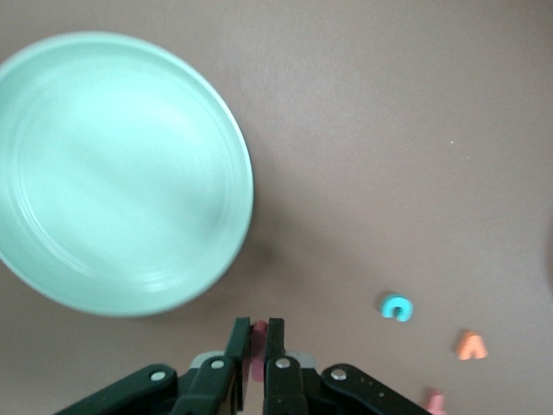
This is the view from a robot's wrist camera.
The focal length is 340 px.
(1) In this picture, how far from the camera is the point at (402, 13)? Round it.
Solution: 24 cm or so.
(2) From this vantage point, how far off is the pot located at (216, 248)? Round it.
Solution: This photo doesn't show any pot.
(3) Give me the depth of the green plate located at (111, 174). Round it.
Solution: Its depth is about 25 cm.
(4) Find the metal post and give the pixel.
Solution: I can't find the metal post in this picture.
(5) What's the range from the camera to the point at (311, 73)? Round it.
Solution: 25 cm, roughly.
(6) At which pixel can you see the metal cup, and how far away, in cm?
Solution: I don't see the metal cup anywhere in the frame.
